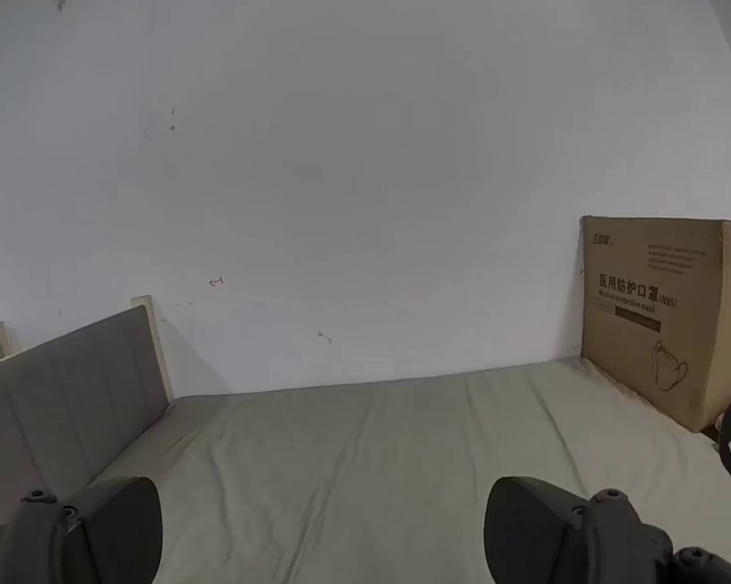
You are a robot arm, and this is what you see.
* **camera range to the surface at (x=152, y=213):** 1070mm.
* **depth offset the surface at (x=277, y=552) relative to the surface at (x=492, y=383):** -580mm.
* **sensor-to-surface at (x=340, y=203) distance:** 1099mm.
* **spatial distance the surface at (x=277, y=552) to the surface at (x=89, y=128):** 1464mm.
